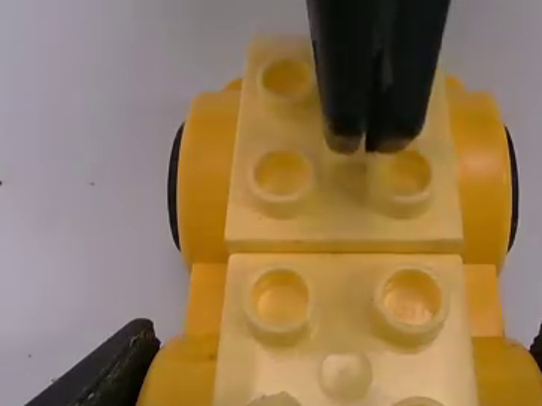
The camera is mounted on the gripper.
Q: Looking at the image, how far left or right of the fingertips is the block at (x=347, y=396)?
A: 1 millimetre right to line up with the block at (x=347, y=396).
